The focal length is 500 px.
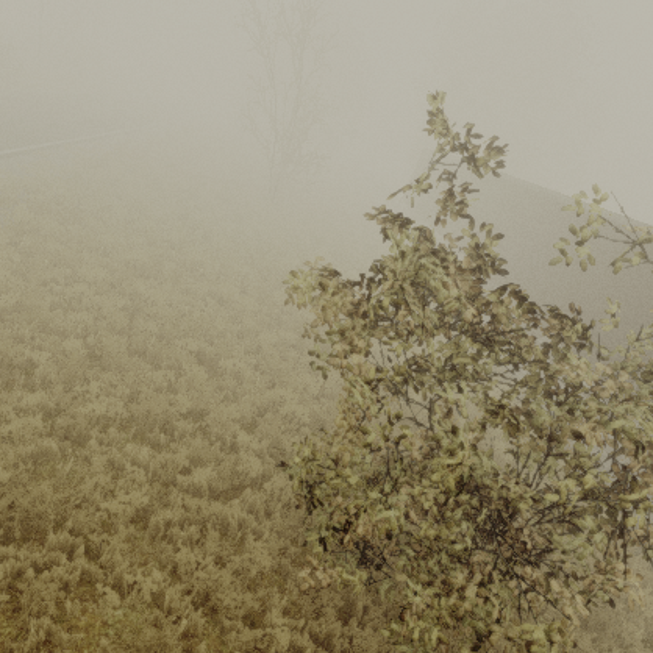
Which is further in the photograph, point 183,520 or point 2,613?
point 183,520

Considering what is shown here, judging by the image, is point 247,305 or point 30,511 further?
point 247,305

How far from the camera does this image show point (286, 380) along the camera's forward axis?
33.9 ft

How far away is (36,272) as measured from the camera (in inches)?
434

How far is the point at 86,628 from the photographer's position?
16.6ft

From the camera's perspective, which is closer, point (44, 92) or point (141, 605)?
point (141, 605)

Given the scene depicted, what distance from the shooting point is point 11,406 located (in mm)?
6927

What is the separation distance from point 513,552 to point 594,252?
525 inches

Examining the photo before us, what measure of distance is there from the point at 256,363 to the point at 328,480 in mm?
6484

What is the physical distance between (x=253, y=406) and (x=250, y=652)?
4.49 metres

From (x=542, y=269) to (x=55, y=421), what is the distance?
53.6ft

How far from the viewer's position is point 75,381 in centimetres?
822

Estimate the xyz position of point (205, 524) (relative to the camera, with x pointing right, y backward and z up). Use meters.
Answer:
(-1.75, -6.91, -2.84)

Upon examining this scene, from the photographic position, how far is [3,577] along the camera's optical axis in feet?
16.7

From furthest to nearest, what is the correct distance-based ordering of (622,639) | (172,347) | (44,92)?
(44,92) → (172,347) → (622,639)

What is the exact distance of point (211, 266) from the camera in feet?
49.7

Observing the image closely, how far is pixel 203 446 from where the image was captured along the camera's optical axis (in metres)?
7.75

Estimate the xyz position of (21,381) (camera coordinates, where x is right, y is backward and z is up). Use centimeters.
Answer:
(-502, -774, -92)

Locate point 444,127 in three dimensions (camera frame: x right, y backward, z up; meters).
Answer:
(1.02, -4.64, 1.76)

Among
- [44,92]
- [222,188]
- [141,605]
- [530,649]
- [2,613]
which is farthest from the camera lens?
[44,92]

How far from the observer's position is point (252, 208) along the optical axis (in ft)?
79.1
